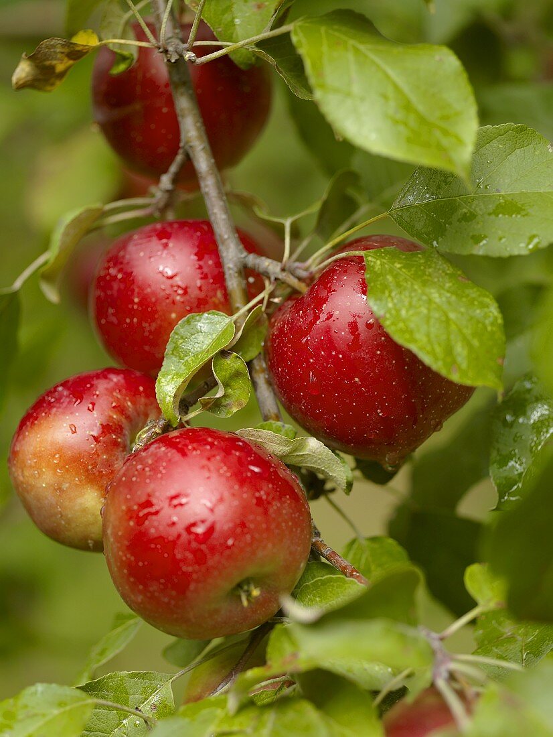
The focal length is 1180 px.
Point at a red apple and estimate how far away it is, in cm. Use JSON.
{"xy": [354, 368], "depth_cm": 40.5}
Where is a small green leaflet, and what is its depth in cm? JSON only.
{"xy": [389, 91], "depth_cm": 35.9}
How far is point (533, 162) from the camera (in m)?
0.402
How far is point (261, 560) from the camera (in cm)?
37.0
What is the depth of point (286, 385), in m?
0.425
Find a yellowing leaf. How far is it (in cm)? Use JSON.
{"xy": [52, 61], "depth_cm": 44.3}
